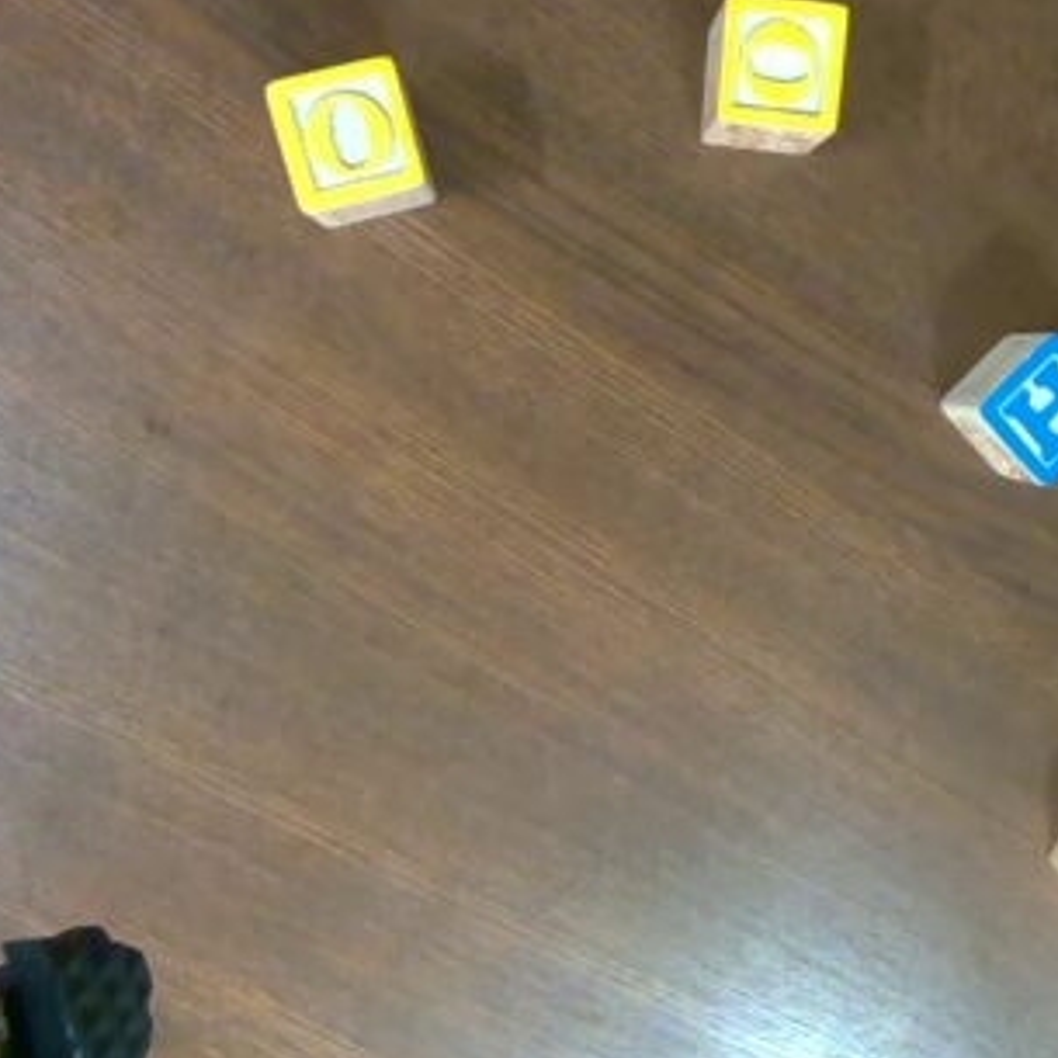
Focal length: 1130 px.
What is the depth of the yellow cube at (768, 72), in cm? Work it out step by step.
Real size ~ 3.2 cm
Edge pixels: (710, 68), (841, 79)
Size in pixels = sqrt((841 - 710)**2 + (79 - 68)**2) = 131 px
Distance from the camera = focal length * real size / size in pixels = 1130 * 3.2 / 131 = 27.6 cm
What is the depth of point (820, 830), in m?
0.35
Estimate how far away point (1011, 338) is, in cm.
31.7
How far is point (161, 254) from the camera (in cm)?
29.0
